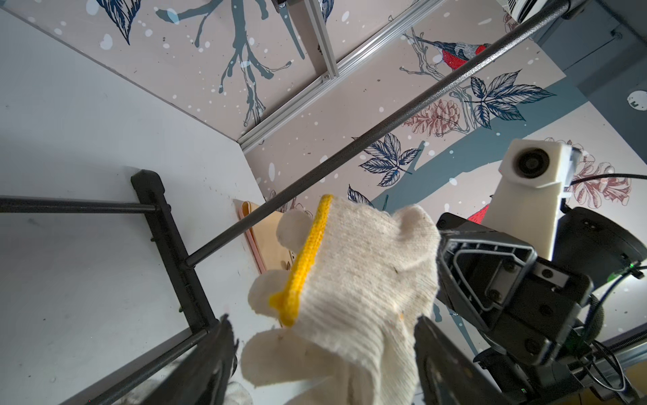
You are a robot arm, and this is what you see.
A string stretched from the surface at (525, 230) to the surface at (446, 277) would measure 0.09 metres.
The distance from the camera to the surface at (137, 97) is 0.47 metres.
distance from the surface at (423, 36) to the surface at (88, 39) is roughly 0.86 metres
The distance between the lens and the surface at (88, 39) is 0.42 metres.
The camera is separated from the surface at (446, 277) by 0.14 metres.
